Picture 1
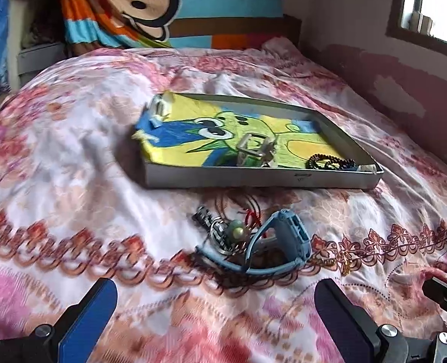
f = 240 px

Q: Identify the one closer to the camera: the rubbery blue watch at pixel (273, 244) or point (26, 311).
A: Point (26, 311).
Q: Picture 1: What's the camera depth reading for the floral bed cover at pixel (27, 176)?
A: Approximately 222 millimetres.
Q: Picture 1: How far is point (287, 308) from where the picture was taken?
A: Approximately 164 millimetres.
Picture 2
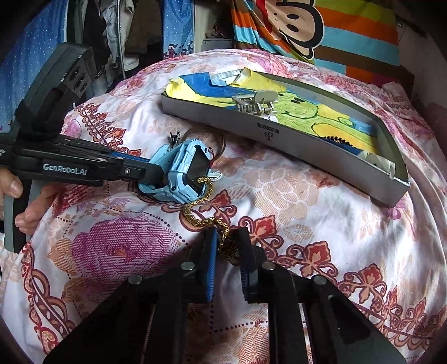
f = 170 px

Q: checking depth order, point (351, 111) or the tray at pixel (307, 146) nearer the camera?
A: The tray at pixel (307, 146).
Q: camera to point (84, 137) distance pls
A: Approximately 198 millimetres.
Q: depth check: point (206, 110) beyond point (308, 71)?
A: No.
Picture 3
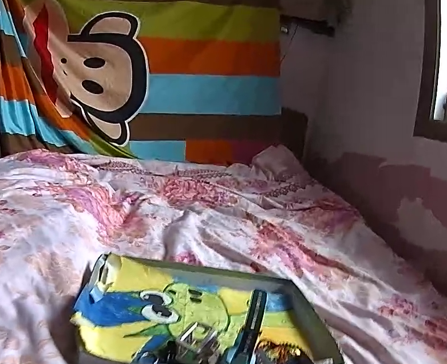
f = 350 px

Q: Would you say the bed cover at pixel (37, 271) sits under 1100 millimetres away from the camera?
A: Yes.
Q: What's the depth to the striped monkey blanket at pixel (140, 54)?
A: Approximately 1644 millimetres.
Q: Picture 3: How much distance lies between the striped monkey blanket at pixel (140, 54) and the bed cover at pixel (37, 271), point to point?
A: Approximately 1431 millimetres.
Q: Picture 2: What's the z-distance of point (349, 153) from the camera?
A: Approximately 119 millimetres.
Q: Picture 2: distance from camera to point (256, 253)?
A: Approximately 90 millimetres.
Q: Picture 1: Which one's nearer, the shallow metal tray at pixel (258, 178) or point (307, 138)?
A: The shallow metal tray at pixel (258, 178).
